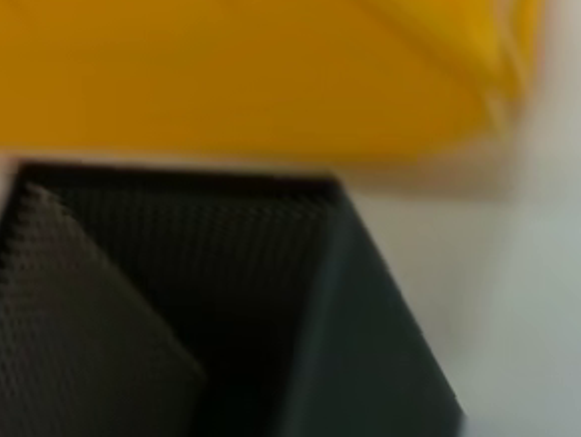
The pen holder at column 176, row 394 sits 303 millimeters from the camera.
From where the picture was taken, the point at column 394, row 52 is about 292 millimeters away.
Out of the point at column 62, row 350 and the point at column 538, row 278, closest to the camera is the point at column 62, row 350.
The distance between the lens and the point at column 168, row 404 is 300 millimeters.
